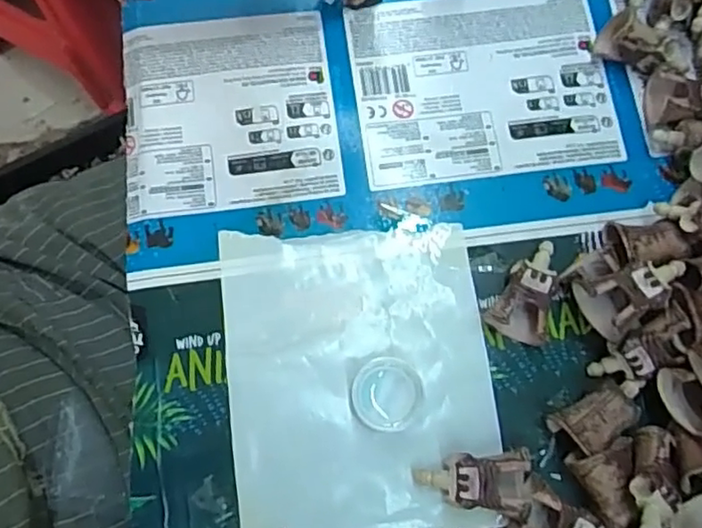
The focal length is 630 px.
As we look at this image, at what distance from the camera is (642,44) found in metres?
0.317

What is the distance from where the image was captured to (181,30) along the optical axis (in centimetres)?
34.1

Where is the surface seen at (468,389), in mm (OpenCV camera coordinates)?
(55, 59, 295)

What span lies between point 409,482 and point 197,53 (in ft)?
0.799

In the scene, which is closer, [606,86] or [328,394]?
[328,394]

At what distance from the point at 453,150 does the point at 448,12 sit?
83mm

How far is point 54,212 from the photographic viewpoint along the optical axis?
42.4 cm

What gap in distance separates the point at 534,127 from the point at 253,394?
197 mm

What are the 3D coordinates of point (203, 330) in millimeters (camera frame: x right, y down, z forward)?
(-71, 32, 304)

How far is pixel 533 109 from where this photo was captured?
0.333 metres

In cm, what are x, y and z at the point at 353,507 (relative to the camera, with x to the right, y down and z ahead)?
(0.1, 10.8, 28.1)

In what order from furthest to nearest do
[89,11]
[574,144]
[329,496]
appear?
1. [89,11]
2. [574,144]
3. [329,496]

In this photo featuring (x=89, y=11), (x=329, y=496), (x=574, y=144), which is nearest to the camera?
(x=329, y=496)

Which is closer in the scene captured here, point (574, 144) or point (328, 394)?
point (328, 394)

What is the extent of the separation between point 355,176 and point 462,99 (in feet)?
0.236

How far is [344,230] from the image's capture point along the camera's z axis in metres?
0.316

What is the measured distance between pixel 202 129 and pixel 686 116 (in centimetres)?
24.7

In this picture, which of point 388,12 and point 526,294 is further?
point 388,12

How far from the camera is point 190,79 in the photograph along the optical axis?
334 millimetres

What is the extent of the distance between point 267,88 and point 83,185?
0.186 metres

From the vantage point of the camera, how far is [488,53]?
1.123 feet

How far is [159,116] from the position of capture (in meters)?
0.331

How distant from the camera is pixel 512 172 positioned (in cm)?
32.4
